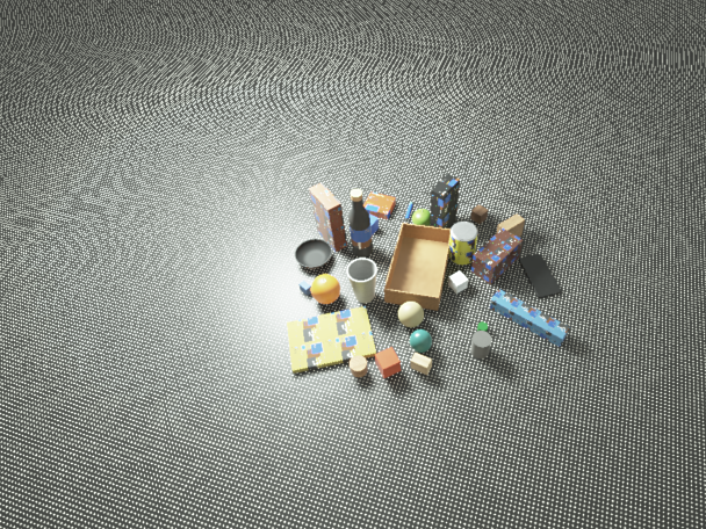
the spot at x=570, y=4 or the bin at x=418, y=266 farther away: the spot at x=570, y=4
nearer item, the spot at x=114, y=188 vs the bowl at x=312, y=253: the bowl at x=312, y=253
distance the bowl at x=312, y=253 to the phone at x=539, y=276: 2.1 ft
the box at x=445, y=202 observed depth: 4.9 ft
d_depth(the phone at x=539, y=276, the spot at x=512, y=435): 0.8 ft
depth reading for the spot at x=427, y=279: 4.9 ft
the spot at x=484, y=352 distance from lens: 4.3 ft
camera range to the spot at x=539, y=274: 4.8 ft
